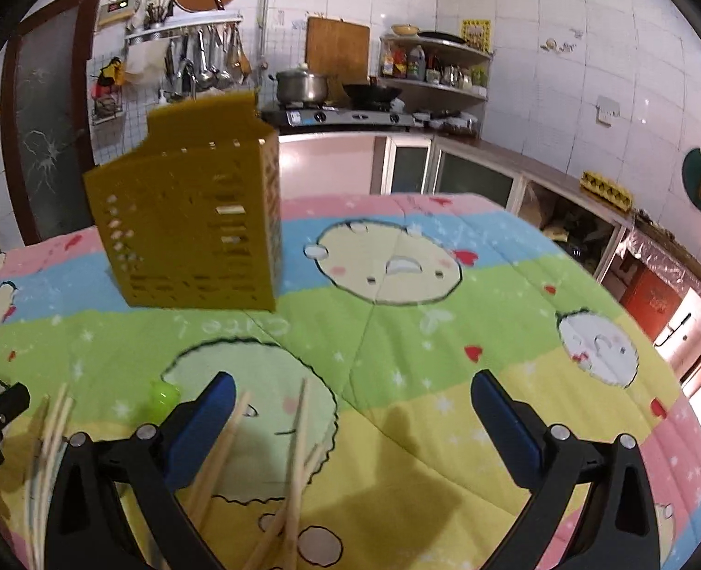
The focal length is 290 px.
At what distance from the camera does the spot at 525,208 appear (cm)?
112.4 cm.
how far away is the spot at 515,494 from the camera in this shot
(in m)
0.106 m.
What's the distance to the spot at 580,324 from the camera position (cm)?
20.1 cm.
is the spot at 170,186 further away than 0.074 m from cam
Yes.
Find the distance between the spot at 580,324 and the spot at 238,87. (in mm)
1610 mm.
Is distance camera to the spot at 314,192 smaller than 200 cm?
Yes.
